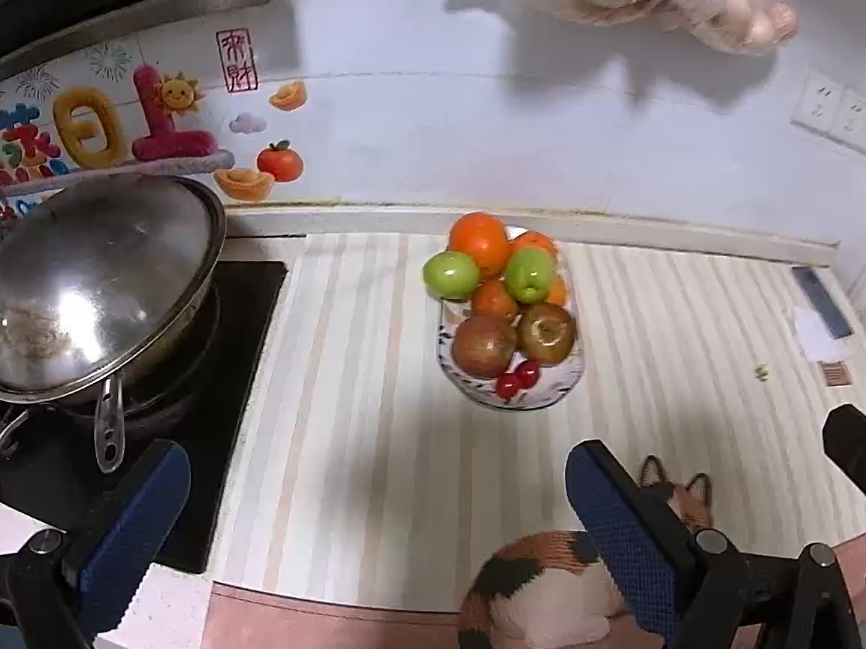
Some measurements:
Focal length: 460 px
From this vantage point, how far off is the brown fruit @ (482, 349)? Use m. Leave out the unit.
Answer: 0.431
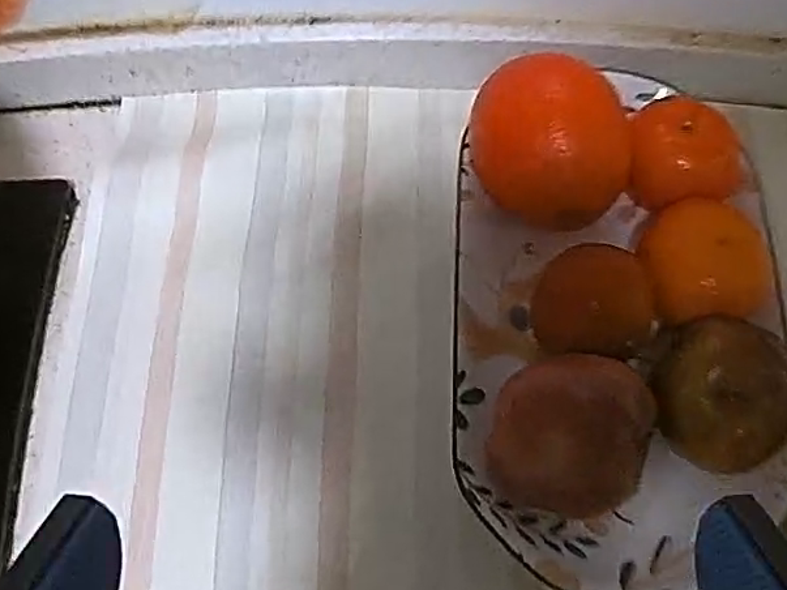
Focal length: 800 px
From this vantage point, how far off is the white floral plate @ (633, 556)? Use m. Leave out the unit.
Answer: 0.310
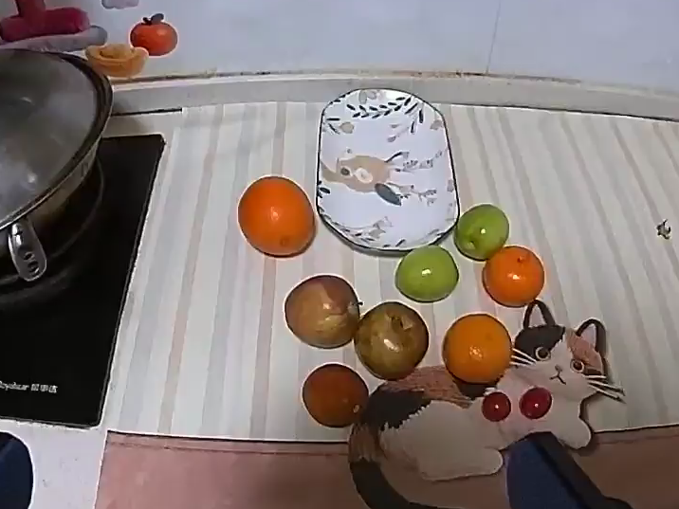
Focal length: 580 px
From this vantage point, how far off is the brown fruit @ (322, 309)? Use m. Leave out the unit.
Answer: 0.506
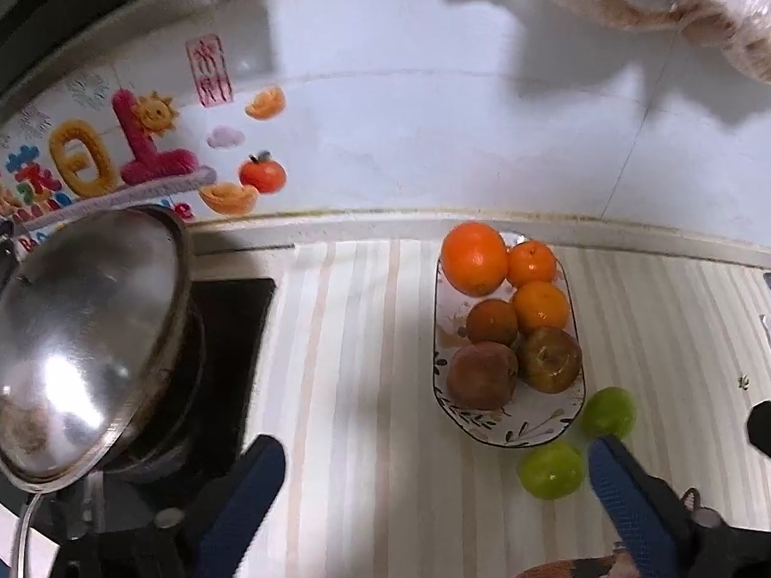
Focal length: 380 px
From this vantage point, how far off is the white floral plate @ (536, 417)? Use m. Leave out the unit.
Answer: 0.363
